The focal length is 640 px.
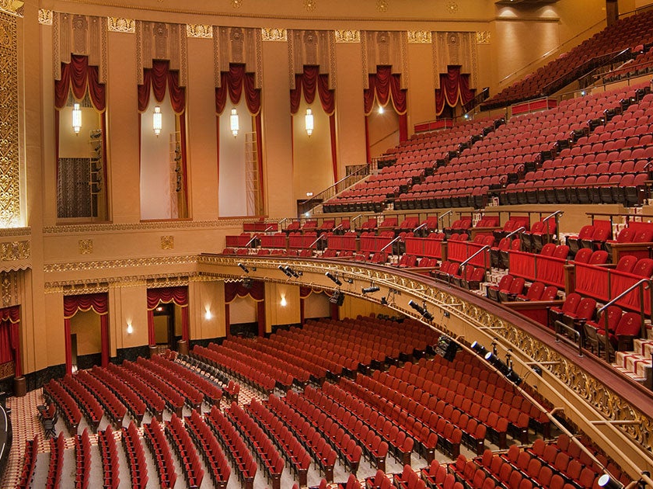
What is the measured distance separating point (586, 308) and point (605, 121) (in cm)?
699

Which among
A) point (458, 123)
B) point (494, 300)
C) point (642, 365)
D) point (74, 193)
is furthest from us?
point (458, 123)

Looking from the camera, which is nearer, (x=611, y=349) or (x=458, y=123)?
(x=611, y=349)

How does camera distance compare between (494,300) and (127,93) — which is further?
(127,93)

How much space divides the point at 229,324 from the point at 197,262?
66.4 inches

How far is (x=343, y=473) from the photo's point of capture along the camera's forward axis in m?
7.50

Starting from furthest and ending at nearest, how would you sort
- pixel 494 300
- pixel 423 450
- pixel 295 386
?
pixel 295 386 → pixel 423 450 → pixel 494 300

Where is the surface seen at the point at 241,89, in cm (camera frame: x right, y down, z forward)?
(-190, -343, 1409)

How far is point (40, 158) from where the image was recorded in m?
11.1

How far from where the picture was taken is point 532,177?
10.8m

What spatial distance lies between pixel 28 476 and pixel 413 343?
6.46 meters

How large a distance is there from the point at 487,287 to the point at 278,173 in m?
8.69

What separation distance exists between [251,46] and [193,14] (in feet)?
4.87

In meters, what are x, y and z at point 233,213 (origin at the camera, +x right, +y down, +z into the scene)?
(-2.21, -0.73, 15.02)

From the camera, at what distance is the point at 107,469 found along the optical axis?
22.7 ft

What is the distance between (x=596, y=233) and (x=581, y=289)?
4.13 ft

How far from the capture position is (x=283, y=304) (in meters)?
14.7

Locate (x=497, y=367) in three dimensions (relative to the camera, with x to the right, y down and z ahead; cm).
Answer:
(142, 106, 583)

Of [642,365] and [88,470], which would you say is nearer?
[642,365]

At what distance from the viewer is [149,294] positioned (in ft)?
43.2

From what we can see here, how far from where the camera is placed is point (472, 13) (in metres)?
16.5

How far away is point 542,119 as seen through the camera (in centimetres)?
1339

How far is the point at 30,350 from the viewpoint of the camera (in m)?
10.8
